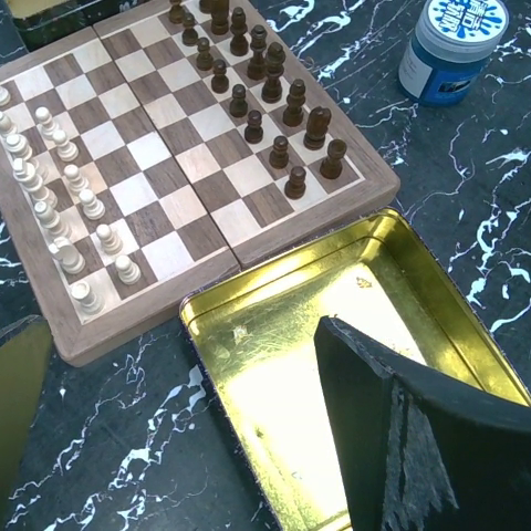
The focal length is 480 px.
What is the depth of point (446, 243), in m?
0.374
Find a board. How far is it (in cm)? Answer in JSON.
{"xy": [68, 80], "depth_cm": 43.0}
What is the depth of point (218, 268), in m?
0.352
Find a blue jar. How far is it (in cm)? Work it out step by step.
Pixel: (462, 24)
Edges: (416, 28), (484, 66)
Span in pixels = sqrt((484 - 416)^2 + (66 - 28)^2) = 78 px
Physical span: about 6.3 cm
Depth = focal length * physical span / span in pixels = 480 * 6.3 / 78 = 38.8 cm
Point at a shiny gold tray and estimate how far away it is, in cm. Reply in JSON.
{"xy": [364, 276], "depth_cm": 36.3}
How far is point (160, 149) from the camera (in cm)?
39.5
